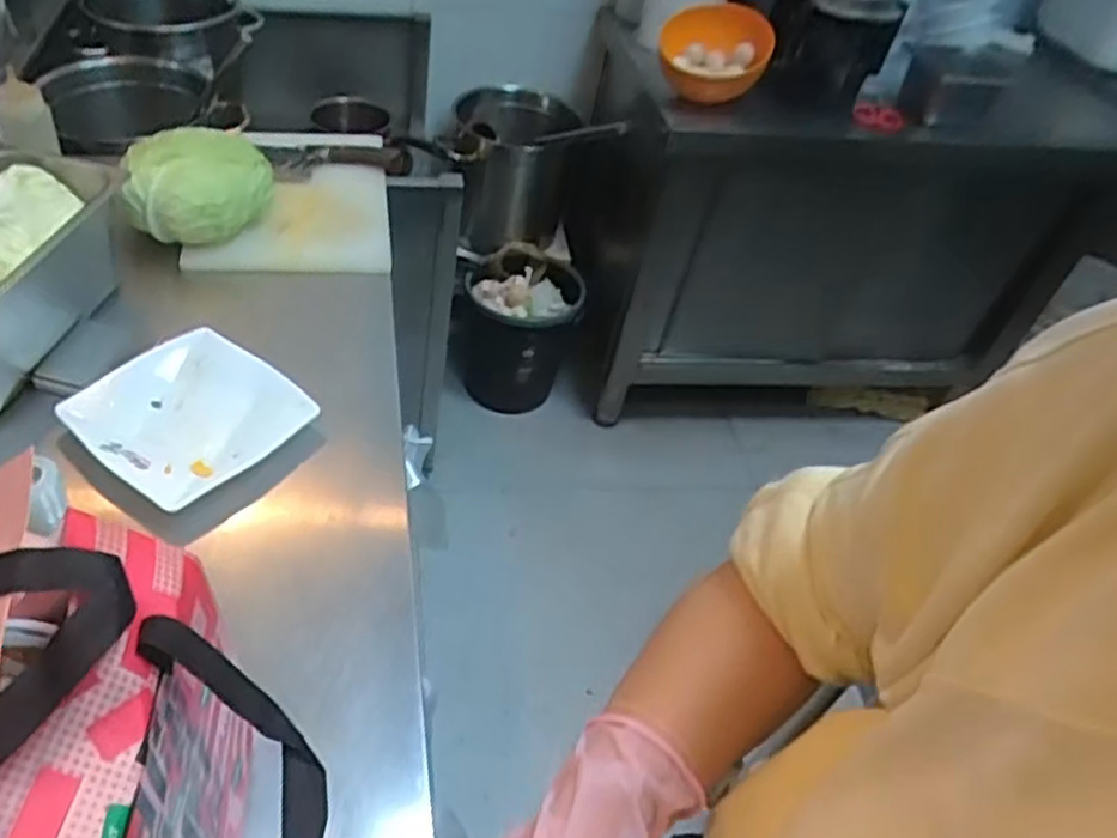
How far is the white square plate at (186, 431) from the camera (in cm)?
87.6
